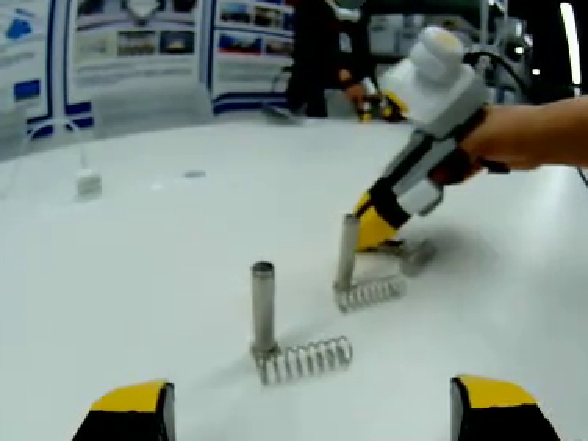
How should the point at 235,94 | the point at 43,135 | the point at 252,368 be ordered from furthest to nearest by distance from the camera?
the point at 235,94
the point at 43,135
the point at 252,368

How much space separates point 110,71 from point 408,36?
230.2 centimetres

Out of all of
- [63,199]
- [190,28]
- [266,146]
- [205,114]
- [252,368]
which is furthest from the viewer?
[190,28]

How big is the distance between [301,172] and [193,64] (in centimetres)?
194.4

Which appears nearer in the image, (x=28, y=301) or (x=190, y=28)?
(x=28, y=301)

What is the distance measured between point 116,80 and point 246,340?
2117 mm

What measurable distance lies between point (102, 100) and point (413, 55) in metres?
0.984

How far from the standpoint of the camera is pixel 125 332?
0.603 ft

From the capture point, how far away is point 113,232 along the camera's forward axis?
311mm

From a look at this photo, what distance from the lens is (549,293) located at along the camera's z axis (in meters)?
0.234

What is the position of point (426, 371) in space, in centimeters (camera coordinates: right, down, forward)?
(7.6, 8.7, 16.7)

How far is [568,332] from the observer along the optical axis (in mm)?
184

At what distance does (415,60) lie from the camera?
21.5 cm

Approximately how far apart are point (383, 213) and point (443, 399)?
16.0 cm

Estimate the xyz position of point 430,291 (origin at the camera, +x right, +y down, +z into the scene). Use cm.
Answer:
(10.8, 5.6, 24.2)

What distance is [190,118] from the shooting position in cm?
110.1

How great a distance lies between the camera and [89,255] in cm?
26.4

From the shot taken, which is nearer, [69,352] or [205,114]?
[69,352]

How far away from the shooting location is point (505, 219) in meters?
0.400

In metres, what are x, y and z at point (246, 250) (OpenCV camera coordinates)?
(-0.042, 0.027, 0.292)

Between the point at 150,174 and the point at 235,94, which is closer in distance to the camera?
the point at 150,174

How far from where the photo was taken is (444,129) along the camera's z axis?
0.230 m

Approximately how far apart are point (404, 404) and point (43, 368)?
0.209m
